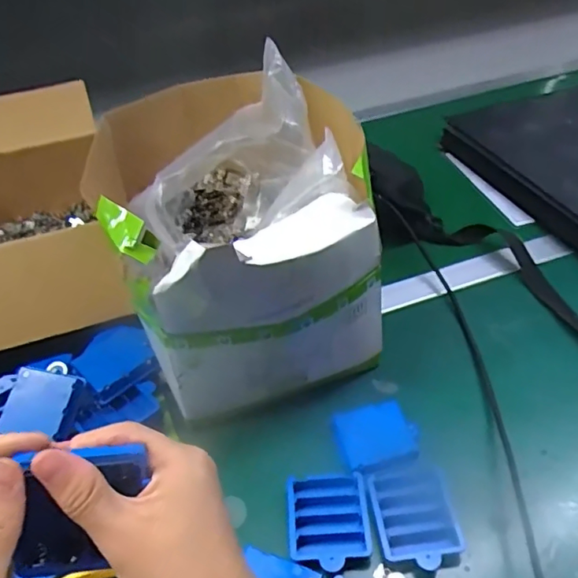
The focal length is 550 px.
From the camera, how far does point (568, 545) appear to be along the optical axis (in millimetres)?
432

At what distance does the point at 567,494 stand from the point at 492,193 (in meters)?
0.454

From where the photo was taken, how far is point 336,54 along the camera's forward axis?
1973mm

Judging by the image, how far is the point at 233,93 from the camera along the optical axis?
1.950ft

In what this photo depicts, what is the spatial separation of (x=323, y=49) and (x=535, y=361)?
167.3 centimetres

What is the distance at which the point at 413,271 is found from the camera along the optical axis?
0.663 meters

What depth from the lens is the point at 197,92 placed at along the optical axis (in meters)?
0.561

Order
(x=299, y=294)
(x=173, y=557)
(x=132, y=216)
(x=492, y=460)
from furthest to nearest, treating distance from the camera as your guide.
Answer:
(x=492, y=460) > (x=299, y=294) > (x=132, y=216) > (x=173, y=557)

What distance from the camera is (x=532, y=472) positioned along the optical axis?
0.476 metres

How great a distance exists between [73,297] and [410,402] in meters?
0.444

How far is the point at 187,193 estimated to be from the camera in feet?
1.725

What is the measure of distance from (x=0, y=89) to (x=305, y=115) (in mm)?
780

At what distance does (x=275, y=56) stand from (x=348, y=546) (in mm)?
435

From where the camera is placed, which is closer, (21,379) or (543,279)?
(21,379)

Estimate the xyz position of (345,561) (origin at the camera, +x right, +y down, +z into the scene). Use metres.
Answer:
(0.044, 0.210, 0.422)

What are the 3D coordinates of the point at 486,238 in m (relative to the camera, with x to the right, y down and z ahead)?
(0.245, -0.062, 0.677)

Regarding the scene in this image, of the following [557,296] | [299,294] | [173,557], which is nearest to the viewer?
[173,557]

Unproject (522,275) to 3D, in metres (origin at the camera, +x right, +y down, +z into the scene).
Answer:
(0.276, -0.016, 0.645)

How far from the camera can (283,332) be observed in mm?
460

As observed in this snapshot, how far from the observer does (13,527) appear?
0.789 feet

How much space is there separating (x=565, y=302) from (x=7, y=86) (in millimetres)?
1030

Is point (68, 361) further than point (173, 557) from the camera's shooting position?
Yes

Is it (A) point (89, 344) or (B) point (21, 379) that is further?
(A) point (89, 344)
